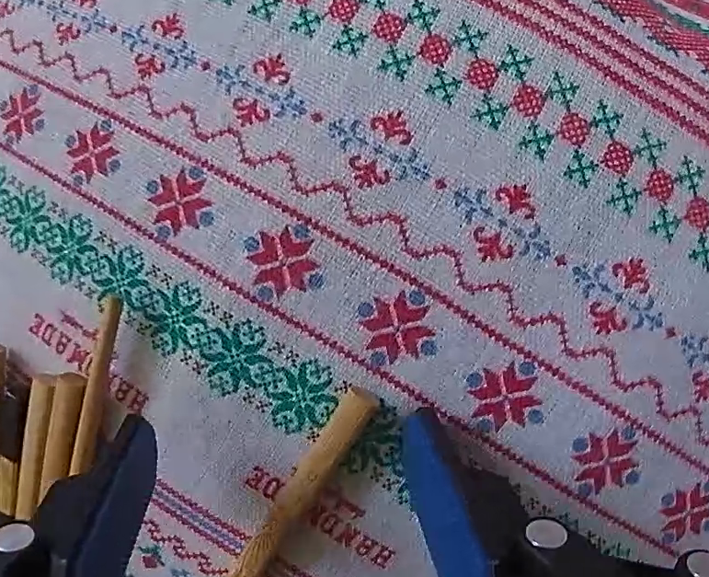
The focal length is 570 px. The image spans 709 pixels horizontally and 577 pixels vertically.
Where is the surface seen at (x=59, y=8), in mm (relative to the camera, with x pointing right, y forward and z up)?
(-81, 130, 80)

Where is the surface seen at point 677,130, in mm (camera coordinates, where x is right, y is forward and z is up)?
(73, 108, 34)

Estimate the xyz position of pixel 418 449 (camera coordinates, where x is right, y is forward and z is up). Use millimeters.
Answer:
(13, 110, -32)

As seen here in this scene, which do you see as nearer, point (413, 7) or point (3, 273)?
point (413, 7)

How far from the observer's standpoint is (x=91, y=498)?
0.264 feet

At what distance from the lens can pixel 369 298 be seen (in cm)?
12.3

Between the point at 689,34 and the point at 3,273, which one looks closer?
the point at 689,34

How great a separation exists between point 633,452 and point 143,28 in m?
0.157

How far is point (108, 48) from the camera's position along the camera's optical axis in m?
0.129

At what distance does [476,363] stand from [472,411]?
0.011m

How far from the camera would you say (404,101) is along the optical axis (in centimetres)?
11.8

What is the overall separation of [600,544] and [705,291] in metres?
0.063

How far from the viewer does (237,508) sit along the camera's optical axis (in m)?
0.132

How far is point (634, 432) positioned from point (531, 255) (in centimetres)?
4.7

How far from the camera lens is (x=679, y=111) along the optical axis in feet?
0.353

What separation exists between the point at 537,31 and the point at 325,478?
11.0 centimetres

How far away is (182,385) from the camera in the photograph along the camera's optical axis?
0.132 meters

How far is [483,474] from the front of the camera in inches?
3.79

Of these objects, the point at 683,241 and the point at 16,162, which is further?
the point at 16,162

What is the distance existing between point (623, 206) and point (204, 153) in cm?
9.5

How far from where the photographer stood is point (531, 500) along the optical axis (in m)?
0.120
